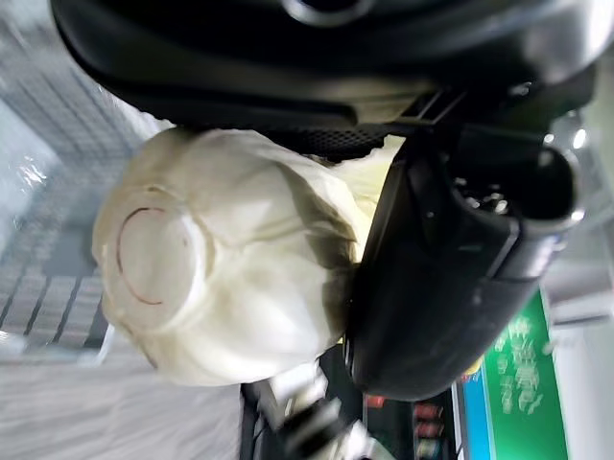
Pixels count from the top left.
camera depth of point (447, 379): 74 mm.
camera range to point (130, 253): 75 mm.
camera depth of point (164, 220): 70 mm.
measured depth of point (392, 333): 68 mm.
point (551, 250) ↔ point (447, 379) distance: 42 mm.
